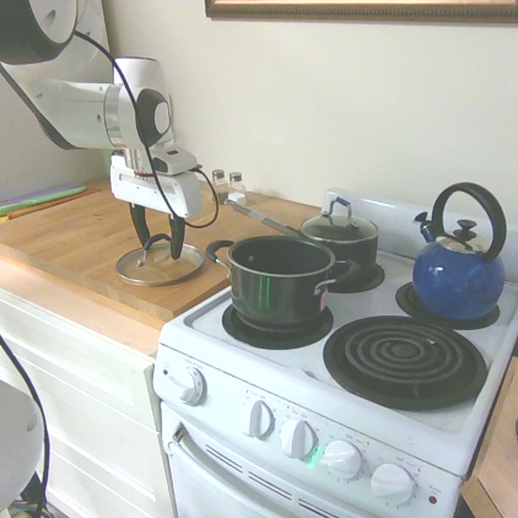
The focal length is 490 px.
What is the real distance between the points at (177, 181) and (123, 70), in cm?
18.2
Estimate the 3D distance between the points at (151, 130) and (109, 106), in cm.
6.4
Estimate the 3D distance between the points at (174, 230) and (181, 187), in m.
0.100
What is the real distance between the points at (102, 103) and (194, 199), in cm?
21.1
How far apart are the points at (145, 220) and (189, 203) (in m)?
0.156
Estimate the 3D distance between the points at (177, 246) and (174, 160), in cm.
16.7
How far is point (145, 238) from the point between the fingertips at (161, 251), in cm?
4.3
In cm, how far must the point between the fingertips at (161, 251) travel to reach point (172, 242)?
5.8
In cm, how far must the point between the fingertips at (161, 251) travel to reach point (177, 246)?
5.9
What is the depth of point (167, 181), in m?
0.825
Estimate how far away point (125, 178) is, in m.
0.899
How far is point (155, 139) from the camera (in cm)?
74.2
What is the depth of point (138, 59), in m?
0.755
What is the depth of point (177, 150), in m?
0.847
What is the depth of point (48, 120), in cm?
69.3
